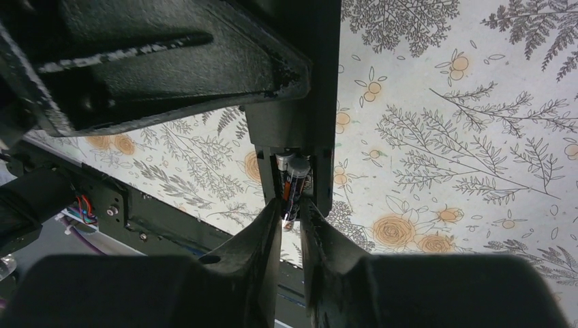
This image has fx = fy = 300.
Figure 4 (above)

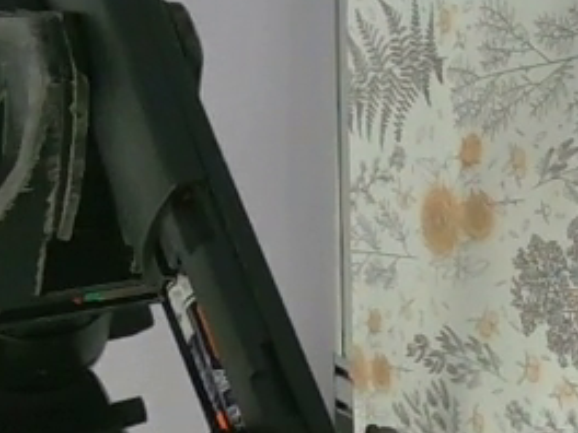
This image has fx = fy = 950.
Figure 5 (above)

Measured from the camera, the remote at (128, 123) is 14.8 cm away.
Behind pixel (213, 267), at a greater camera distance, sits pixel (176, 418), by 65.1 cm.
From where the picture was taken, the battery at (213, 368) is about 13.5 cm away.
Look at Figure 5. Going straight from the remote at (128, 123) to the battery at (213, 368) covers 4.1 cm.
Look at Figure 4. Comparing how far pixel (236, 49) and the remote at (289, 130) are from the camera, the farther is the remote at (289, 130).
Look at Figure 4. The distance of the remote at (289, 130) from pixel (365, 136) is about 14.9 cm.
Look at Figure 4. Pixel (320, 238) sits 9.2 cm from the camera.
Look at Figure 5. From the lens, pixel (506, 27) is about 53.4 cm away.
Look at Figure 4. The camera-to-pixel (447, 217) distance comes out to 27.0 cm.
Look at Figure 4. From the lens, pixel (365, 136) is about 25.5 cm away.
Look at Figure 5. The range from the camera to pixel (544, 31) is 50.4 cm.
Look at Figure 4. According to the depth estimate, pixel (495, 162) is 23.4 cm from the camera.
